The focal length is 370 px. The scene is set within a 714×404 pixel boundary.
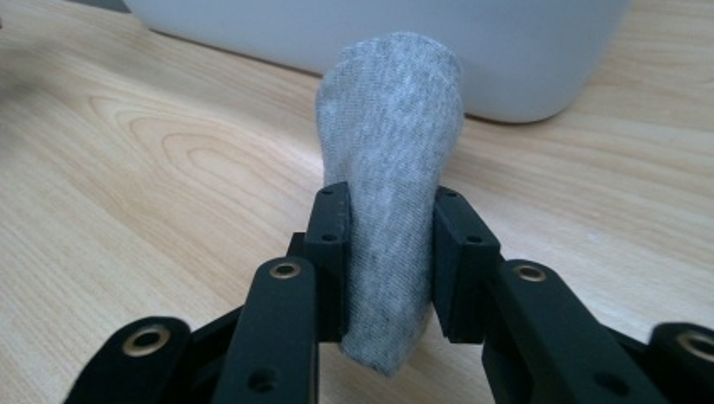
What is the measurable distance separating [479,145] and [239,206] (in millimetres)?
109

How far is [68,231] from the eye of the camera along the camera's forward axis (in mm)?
168

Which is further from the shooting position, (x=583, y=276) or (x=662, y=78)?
(x=662, y=78)

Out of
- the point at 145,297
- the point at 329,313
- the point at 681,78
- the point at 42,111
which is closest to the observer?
the point at 329,313

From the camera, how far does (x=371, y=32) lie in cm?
15.7

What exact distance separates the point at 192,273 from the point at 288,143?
0.073m

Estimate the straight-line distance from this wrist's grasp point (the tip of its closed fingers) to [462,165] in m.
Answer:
0.062

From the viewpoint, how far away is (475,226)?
0.080m

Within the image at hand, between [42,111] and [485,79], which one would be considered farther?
[42,111]

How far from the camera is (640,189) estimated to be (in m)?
0.140

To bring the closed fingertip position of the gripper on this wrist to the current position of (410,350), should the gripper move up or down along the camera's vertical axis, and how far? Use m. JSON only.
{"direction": "down", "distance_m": 0.029}

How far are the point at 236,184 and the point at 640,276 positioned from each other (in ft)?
0.530

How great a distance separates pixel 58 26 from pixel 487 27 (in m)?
0.331

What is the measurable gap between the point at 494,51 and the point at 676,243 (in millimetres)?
93

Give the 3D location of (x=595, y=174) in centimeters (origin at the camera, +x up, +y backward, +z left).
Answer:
(1.1, -14.6, -9.6)

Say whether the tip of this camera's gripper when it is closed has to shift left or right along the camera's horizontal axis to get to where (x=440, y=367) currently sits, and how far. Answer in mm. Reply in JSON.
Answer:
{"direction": "right", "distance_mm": 18}

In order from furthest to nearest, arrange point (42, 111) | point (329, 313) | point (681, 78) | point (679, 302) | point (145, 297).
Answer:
point (42, 111), point (681, 78), point (145, 297), point (679, 302), point (329, 313)

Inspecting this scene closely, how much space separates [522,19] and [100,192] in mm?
198

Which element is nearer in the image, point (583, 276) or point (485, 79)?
point (583, 276)

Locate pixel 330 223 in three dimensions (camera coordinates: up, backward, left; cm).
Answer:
(-0.5, -8.1, 0.6)

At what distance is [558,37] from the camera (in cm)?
12.3

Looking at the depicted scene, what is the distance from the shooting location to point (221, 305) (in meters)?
0.137

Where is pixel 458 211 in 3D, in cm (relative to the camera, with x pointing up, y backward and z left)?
(-0.2, -8.7, -2.4)

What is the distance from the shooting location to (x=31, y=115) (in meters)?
0.223

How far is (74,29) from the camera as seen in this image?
27.8cm

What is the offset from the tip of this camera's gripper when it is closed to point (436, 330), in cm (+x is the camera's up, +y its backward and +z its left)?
(-3.6, -0.9, -1.8)

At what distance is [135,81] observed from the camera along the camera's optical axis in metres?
0.228
